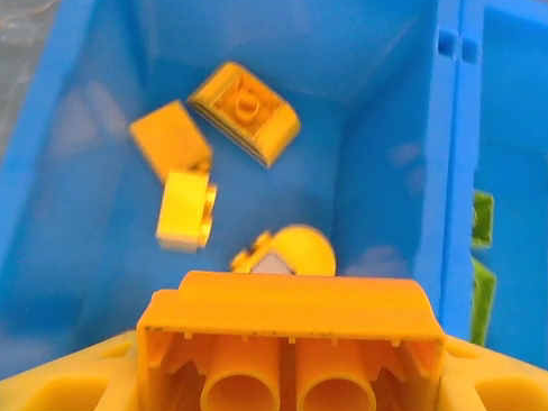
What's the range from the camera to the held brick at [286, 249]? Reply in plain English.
The camera is 22.7 centimeters from the held brick at [286, 249].
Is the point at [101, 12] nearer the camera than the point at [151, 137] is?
Yes
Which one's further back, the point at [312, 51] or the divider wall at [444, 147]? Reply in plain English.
The point at [312, 51], it's more distant.
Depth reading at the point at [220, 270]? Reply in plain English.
The depth is 25.0 centimeters.
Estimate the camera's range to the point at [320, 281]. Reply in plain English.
Around 8.0 centimeters.
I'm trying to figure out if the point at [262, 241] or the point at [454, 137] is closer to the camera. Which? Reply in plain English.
That's the point at [454, 137].
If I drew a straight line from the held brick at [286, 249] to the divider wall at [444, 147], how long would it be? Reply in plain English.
~9.5 centimeters
